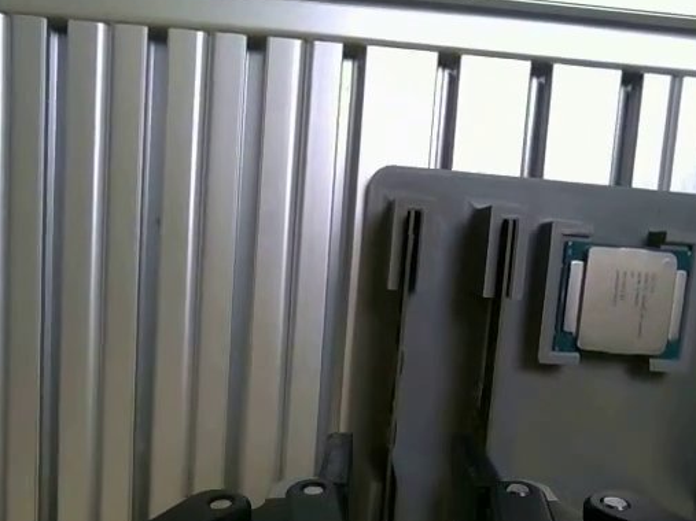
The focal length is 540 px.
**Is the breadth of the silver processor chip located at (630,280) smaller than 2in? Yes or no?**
Yes

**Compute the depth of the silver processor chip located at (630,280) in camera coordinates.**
About 215mm

